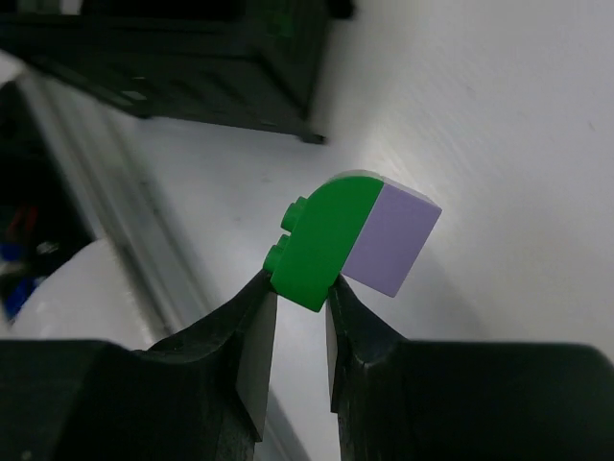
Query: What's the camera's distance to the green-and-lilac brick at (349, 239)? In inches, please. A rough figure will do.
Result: Looks like 5 in.
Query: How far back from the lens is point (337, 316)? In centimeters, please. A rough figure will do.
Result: Maybe 10 cm.
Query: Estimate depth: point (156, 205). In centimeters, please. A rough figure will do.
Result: Estimated at 33 cm.
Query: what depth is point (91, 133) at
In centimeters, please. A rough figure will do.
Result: Depth: 37 cm.
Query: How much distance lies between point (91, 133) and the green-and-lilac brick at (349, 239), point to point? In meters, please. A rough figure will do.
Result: About 0.36 m apart.
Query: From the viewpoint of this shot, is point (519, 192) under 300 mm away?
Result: Yes.
